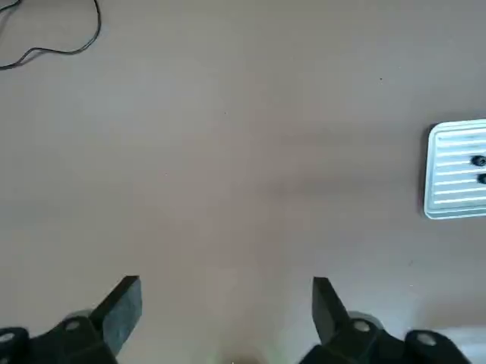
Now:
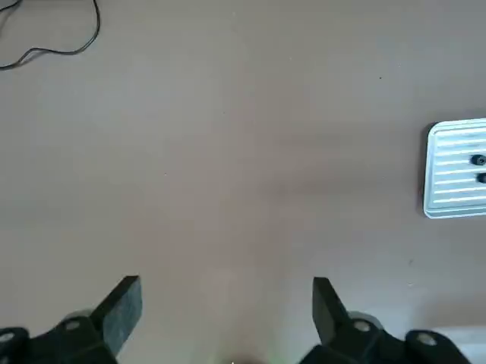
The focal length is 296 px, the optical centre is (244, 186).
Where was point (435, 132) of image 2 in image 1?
[436, 133]
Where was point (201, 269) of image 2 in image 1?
[201, 269]
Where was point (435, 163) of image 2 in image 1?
[436, 164]
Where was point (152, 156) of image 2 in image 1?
[152, 156]
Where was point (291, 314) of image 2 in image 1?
[291, 314]
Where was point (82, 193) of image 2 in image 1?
[82, 193]
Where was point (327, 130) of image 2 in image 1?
[328, 131]
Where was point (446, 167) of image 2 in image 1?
[447, 168]
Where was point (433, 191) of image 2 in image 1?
[434, 192]
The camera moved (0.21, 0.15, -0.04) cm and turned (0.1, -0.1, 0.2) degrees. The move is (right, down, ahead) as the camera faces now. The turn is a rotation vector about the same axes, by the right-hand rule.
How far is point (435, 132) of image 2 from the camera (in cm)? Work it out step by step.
Same point in image 1: (436, 133)
Lens distortion: small
Without the rotation = (436, 133) rotated by (-0.1, 0.1, -0.2) degrees = (436, 133)
Parallax in x = 436 - 435 = 1 px, too small to triangulate
Depth ≈ 56.9 cm
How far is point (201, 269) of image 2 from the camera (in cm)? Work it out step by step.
Same point in image 1: (201, 269)
Lens distortion: small
Without the rotation = (201, 269) rotated by (-0.1, 0.1, -0.2) degrees = (202, 270)
Parallax in x = 202 - 201 = 1 px, too small to triangulate
Depth ≈ 63.9 cm
